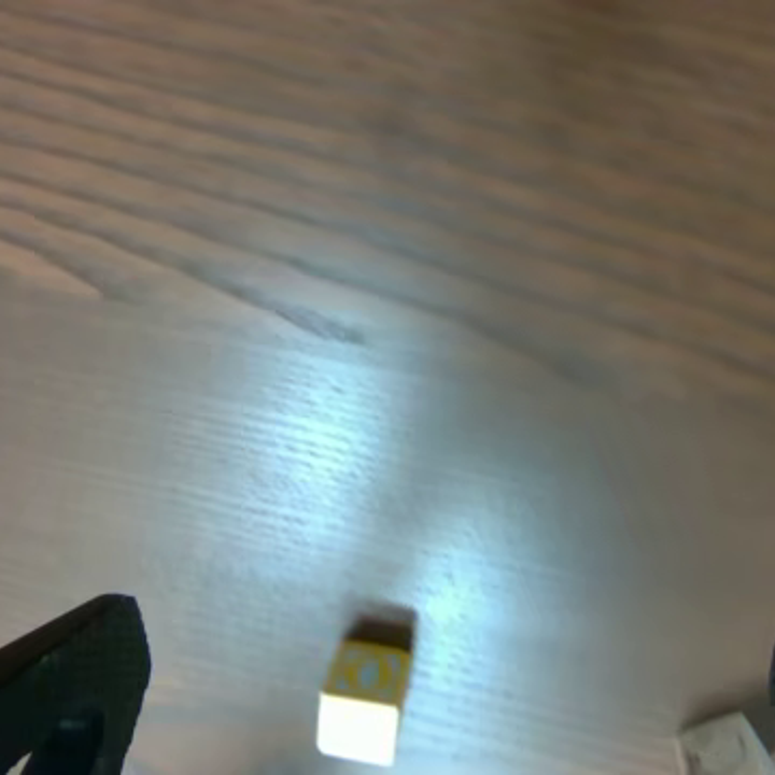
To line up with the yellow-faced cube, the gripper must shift left.
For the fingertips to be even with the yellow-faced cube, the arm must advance 125 millimeters.
